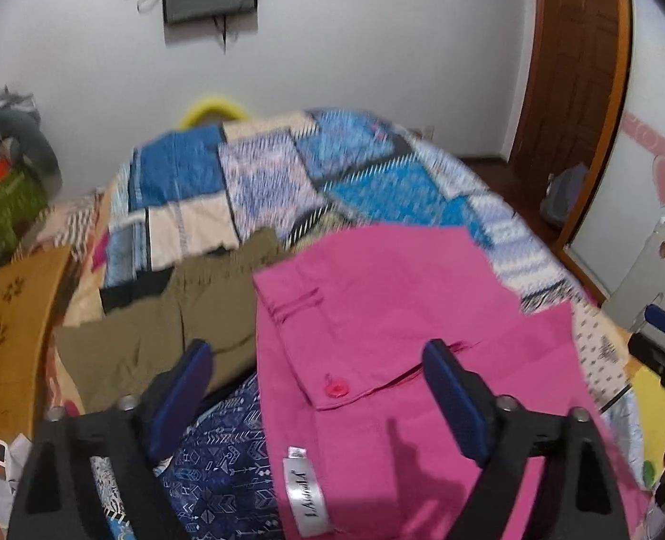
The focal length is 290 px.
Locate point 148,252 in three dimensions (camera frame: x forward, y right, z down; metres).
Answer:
(0.416, -0.305, -0.027)

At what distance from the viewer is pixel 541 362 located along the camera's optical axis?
0.21 m

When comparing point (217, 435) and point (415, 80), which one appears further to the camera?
point (415, 80)

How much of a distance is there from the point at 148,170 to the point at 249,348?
0.48 m

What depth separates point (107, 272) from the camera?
0.37 metres

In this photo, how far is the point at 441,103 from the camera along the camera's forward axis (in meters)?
1.54

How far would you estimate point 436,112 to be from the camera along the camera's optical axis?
1582mm

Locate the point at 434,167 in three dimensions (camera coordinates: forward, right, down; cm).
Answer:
(55.0, 21.2, -20.9)

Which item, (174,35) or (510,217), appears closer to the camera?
(510,217)

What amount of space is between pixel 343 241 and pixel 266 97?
4.051 ft

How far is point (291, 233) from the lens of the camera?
43.6cm

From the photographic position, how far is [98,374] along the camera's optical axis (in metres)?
0.24

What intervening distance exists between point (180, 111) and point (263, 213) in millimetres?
1019

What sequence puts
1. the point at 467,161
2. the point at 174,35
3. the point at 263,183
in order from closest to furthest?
1. the point at 263,183
2. the point at 174,35
3. the point at 467,161

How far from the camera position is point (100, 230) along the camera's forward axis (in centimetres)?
45.7

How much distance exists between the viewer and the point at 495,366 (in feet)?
0.68

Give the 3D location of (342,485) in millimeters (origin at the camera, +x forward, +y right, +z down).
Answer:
(144, 8, 132)

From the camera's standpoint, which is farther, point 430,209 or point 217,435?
point 430,209

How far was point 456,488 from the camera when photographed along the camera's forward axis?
13.3cm

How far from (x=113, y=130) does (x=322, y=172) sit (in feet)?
3.85

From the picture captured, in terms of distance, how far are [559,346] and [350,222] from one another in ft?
0.93

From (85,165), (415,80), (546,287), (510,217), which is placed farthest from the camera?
(415,80)

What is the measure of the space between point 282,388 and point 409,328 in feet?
0.40
